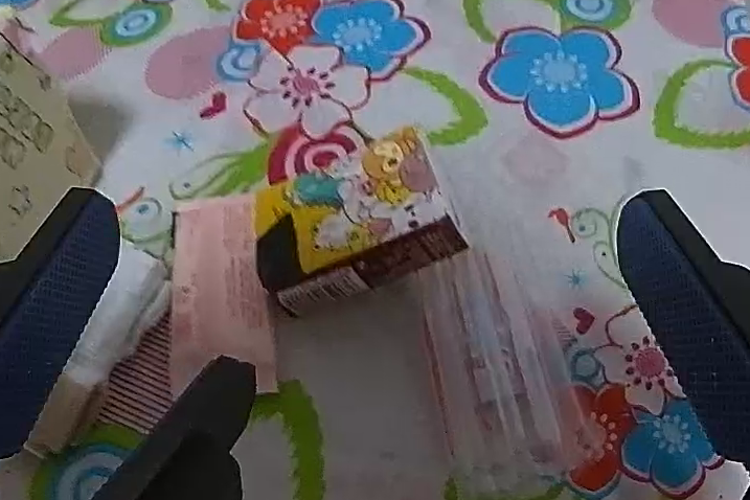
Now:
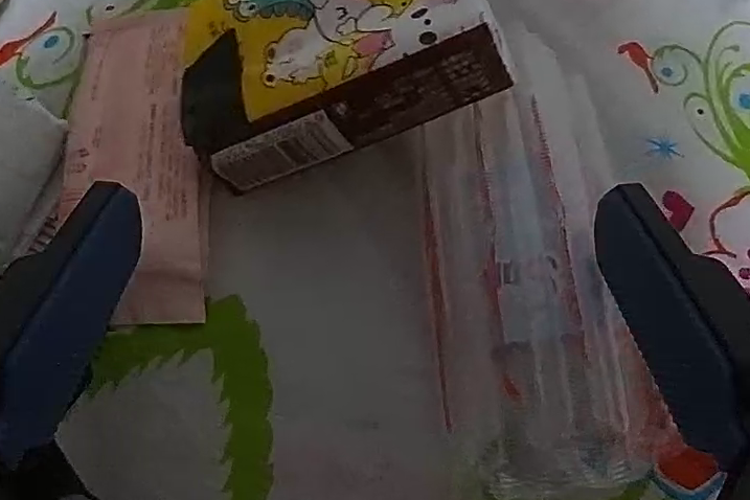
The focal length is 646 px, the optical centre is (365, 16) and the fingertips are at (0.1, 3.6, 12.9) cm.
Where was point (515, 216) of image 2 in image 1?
[480, 327]
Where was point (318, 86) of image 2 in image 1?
[347, 252]
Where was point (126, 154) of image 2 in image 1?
[216, 290]
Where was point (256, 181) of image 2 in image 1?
[307, 308]
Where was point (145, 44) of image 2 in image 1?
[222, 218]
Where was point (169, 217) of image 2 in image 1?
[250, 326]
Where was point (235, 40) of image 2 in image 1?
[291, 220]
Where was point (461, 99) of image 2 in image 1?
[437, 257]
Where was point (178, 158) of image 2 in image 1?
[253, 292]
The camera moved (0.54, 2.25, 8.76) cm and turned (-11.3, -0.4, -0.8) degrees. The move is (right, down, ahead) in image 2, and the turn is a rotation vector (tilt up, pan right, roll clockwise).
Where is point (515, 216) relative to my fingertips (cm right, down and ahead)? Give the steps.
In image 1: (480, 327)
Lens distortion: too large to triangulate
Estimated depth ≈ 14.1 cm
Right of the camera ≈ 3.5 cm
Down from the camera ≈ 4.6 cm
Offset = (right, down, depth) − fingertips = (3.5, 4.6, 14.1) − (0.1, 3.6, 12.9) = (3.4, 1.0, 1.2) cm
Between the fingers? maybe
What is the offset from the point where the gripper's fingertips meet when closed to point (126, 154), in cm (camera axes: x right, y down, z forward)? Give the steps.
In image 1: (216, 290)
Lens distortion: significant, but it mostly cancels in the depth
With the camera's turn undone = (216, 290) rotated by (11.3, 0.4, 0.8) degrees = (227, 147)
Disparity in x = 227 − 126 = 101 px
Pixels from centre = 227 − 365 = -138 px
Depth = (focal length × move right − pixels from centre × move ahead) / disparity = (646 × 0.54 − (-138) × 8.76) / 101 = (348.84 − (-1208.88)) / 101 = 1557.72 / 101 = 15.4 cm
Right of the camera ≈ -6.1 cm
Down from the camera ≈ 3.5 cm
Offset = (right, down, depth) − fingertips = (-6.1, 3.5, 15.4) − (0.1, 3.6, 12.9) = (-6.2, -0.1, 2.5) cm
Between the fingers? no
